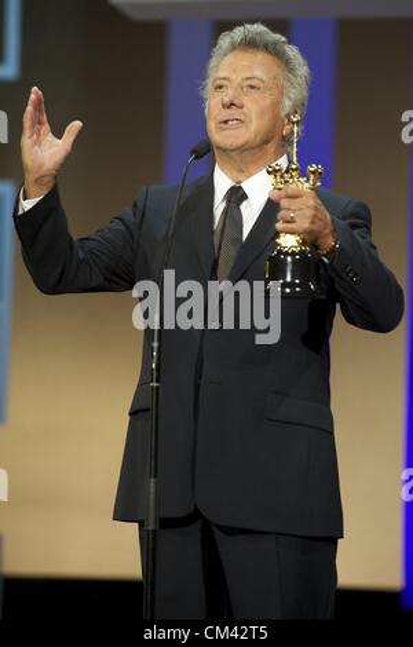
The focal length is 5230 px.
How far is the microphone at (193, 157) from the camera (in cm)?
968.0
